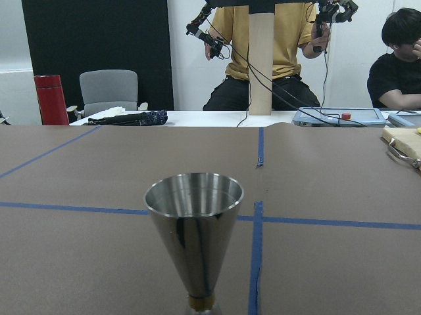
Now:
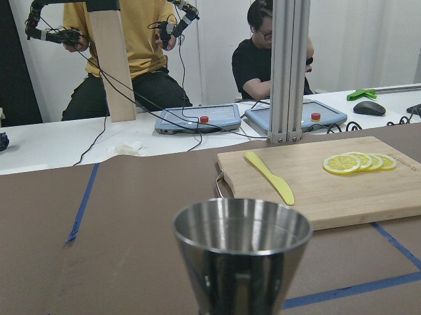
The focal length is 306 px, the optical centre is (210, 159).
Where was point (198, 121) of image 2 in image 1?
[339, 117]
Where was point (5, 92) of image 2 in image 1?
[151, 91]
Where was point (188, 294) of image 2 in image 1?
[387, 209]
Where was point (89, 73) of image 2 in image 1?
[228, 76]
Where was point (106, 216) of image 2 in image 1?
[285, 157]
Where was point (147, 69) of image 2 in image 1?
[282, 74]
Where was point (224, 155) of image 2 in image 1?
[391, 129]
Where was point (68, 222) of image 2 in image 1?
[252, 156]
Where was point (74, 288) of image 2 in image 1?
[275, 190]
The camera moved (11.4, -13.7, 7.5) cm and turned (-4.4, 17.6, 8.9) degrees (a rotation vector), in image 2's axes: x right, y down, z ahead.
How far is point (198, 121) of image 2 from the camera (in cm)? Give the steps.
Same point in image 1: (339, 117)
Lens distortion: small
With the camera's turn undone = (339, 117) rotated by (4.4, -17.6, -8.9) degrees = (230, 85)
Shift in y = 85 − 121 = -36 px
Pixels from centre = 85 − 159 = -74 px
Depth = (focal length × move down − pixels from centre × move ahead) / shift = (306 × (-13.7) − (-74) × 7.5) / (-36) = (-4192.2 − (-555)) / (-36) = -3637.2 / (-36) = 101.0 cm
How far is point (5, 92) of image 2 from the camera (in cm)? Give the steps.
Same point in image 1: (151, 91)
Lens distortion: small
With the camera's turn undone = (151, 91) rotated by (4.4, -17.6, -8.9) degrees = (28, 75)
Shift in x = 28 − 5 = 23 px
Pixels from centre = 28 − 210 = -182 px
Depth = (focal length × move right − pixels from centre × move ahead) / shift = (306 × 11.4 − (-182) × 7.5) / 23 = (3488.4 − (-1365)) / 23 = 4853.4 / 23 = 211.0 cm
